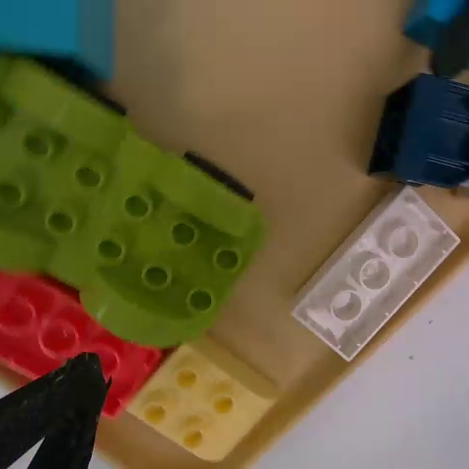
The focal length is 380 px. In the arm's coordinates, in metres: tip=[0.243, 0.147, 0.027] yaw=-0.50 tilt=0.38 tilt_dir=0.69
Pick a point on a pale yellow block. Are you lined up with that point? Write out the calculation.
Pale yellow block: pixel (205, 398)
Spot straight below the gripper: (266, 307)
Gap right in the picture ≈ -0.024 m
Gap up in the picture ≈ -0.028 m
Picture right, in the arm's axes = (cos(yaw), sin(yaw)) = (cos(-0.50), sin(-0.50)) = (0.878, -0.479)
Picture up, in the arm's axes = (-sin(yaw), cos(yaw)) = (0.479, 0.878)
Move = gap right × picture right + gap up × picture up = -0.024 × (0.878, -0.479) + (-0.028) × (0.479, 0.878) = (-0.034, -0.013) m
New position = tip + move = (0.243, 0.147) + (-0.034, -0.013) = (0.209, 0.134) m
Distance to move = √((-0.034)² + (-0.013)²) = 0.036 m
Lined up (within 0.02 m)? 0.036 ≥ 0.02, so no
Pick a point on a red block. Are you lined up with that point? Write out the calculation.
Red block: pixel (29, 322)
Spot straight below the gripper: (266, 307)
Gap right in the picture ≈ -0.082 m
Gap up in the picture ≈ 0.003 m
Picture right, in the arm's axes = (cos(yaw), sin(yaw)) = (cos(-0.50), sin(-0.50)) = (0.878, -0.479)
Picture up, in the arm's axes = (-sin(yaw), cos(yaw)) = (0.479, 0.878)
Move = gap right × picture right + gap up × picture up = -0.082 × (0.878, -0.479) + 0.003 × (0.479, 0.878) = (-0.071, 0.042) m
New position = tip + move = (0.243, 0.147) + (-0.071, 0.042) = (0.172, 0.189) m
Distance to move = √((-0.071)² + 0.042²) = 0.082 m
Lined up (within 0.02 m)? 0.082 ≥ 0.02, so no
